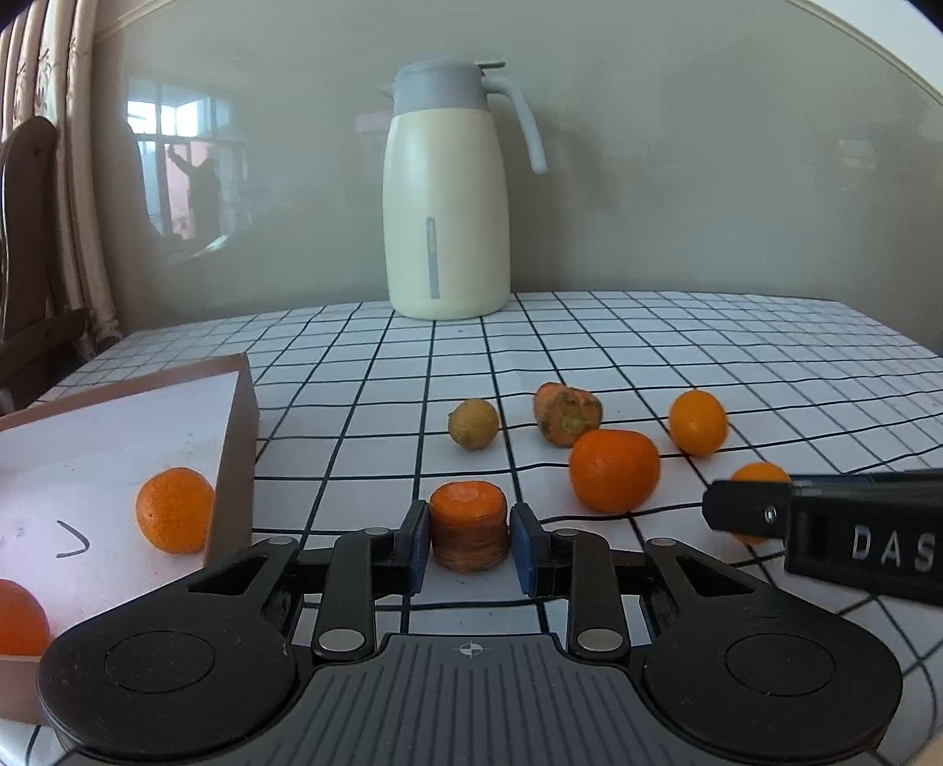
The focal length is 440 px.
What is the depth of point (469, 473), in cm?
21.7
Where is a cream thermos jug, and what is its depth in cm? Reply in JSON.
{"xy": [447, 230], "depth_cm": 39.6}
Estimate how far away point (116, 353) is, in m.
0.438
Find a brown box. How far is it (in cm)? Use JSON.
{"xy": [99, 442], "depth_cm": 22.0}
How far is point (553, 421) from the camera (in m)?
0.221
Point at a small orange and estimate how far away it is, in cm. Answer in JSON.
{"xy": [613, 466], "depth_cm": 17.0}
